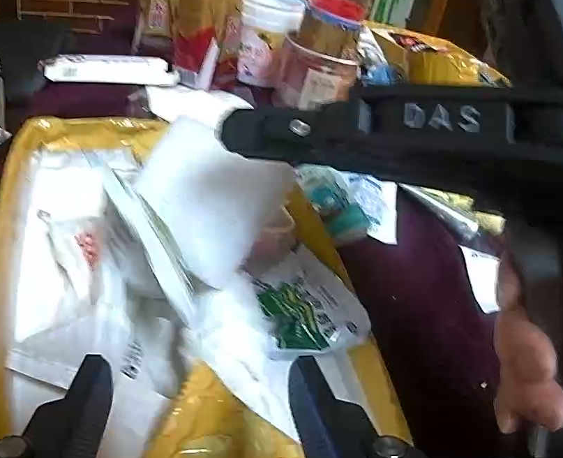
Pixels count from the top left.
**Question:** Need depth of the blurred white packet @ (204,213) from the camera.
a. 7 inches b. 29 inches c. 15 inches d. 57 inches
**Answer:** a.

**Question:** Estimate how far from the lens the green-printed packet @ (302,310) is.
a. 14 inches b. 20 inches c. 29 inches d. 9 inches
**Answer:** d.

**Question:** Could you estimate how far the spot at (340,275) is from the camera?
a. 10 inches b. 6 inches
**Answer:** a.

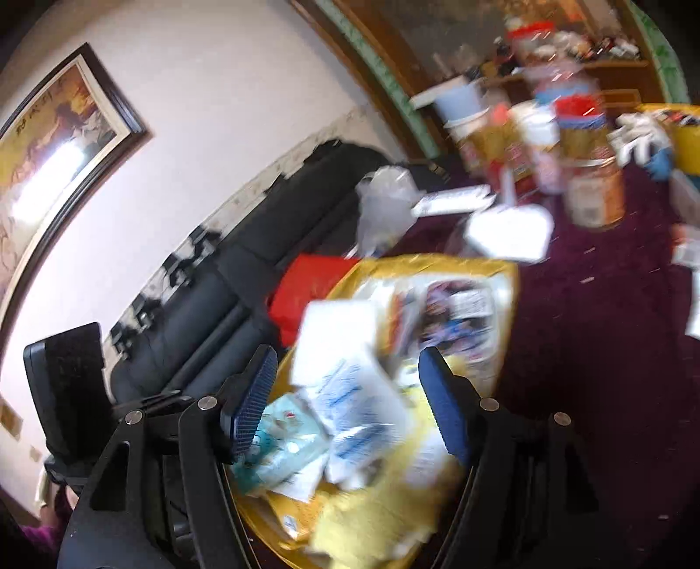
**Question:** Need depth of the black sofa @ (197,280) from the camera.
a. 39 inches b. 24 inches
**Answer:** a.

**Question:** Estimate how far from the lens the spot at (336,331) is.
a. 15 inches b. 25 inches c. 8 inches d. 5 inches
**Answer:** c.

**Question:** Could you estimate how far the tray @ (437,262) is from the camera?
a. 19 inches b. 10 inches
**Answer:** b.

